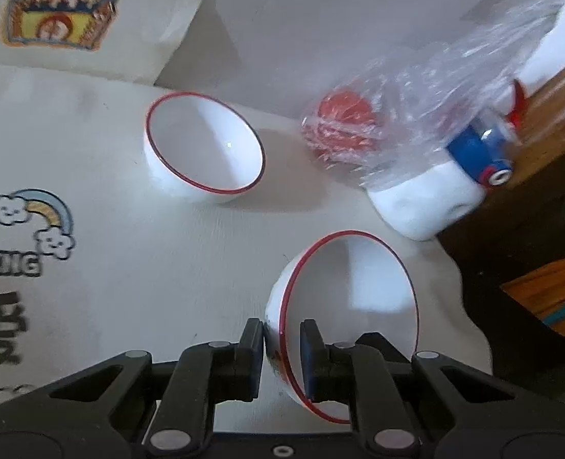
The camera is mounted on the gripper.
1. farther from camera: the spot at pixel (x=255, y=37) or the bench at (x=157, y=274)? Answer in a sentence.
The spot at pixel (x=255, y=37), it's more distant.
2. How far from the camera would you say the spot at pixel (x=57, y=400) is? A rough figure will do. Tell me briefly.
About 64 millimetres from the camera.
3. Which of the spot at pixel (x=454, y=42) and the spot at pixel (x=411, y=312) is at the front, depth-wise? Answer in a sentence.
The spot at pixel (x=411, y=312) is closer.
